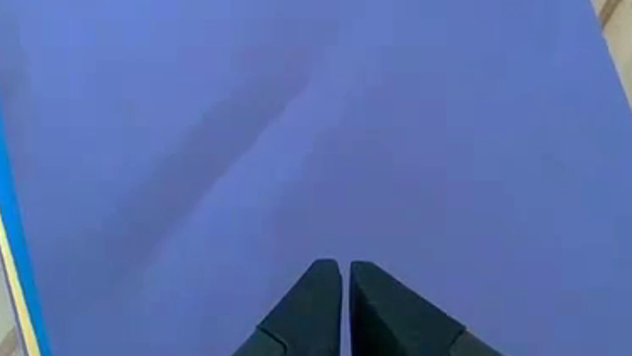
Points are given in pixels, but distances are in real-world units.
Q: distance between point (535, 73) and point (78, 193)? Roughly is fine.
7 inches

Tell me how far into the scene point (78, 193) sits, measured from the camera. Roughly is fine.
7 inches

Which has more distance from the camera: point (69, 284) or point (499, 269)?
Point (499, 269)

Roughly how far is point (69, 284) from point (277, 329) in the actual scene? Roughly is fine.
5 inches

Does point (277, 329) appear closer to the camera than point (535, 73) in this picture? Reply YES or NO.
YES

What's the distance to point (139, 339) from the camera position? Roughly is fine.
7 inches

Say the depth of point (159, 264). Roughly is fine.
7 inches

